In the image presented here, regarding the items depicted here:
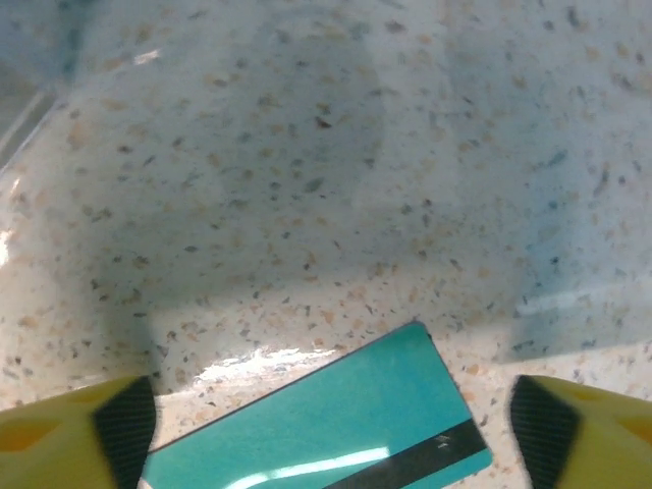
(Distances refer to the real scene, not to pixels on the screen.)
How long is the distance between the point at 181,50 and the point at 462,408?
10.7 centimetres

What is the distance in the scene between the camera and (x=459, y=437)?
10.9cm

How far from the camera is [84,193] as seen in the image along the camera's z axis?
0.08m

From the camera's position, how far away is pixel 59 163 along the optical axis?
8.0 cm

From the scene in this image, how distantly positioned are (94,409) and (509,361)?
0.311 ft

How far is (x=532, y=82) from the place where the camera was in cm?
8.1

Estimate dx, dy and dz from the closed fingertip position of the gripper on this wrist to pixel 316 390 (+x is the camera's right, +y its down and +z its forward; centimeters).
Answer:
(-0.4, 0.2, 0.9)

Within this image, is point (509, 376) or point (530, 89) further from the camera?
point (509, 376)

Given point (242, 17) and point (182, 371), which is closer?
point (242, 17)

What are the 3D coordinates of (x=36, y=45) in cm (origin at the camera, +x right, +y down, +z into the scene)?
(-5.4, -3.8, 7.3)

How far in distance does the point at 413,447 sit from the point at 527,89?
0.09 metres

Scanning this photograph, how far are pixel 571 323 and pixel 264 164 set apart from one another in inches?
3.34

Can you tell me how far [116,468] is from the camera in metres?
0.07

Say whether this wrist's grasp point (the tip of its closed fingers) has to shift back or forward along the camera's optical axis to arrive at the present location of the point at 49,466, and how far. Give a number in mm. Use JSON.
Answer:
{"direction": "back", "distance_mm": 35}

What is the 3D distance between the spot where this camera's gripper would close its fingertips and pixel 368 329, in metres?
0.02

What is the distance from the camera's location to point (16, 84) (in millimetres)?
75

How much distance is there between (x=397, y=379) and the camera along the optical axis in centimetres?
10.2

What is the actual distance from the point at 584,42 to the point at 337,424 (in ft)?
0.34

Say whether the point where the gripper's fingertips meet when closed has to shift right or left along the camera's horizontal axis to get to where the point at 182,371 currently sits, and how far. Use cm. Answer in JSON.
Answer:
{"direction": "left", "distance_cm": 3.7}

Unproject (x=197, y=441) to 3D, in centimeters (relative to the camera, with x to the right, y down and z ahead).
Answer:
(-3.4, 5.1, 10.5)

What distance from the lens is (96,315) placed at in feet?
0.30

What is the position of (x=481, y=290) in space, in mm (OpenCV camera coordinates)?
(37, 10, 95)

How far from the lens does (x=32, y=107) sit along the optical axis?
0.08m

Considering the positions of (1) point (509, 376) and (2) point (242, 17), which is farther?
(1) point (509, 376)
